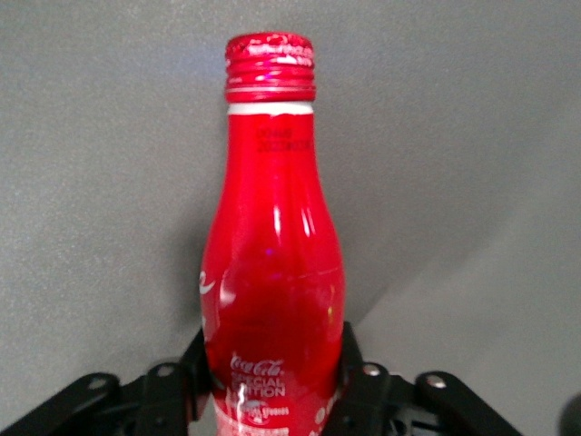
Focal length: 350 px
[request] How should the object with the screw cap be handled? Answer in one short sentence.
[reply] Hold it gently but firmly around its body and keep the cap end up.
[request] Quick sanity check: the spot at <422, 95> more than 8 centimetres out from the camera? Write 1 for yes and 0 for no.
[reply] 1
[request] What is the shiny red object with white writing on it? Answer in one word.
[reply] Bottle
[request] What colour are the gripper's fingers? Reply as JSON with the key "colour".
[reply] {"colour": "black"}
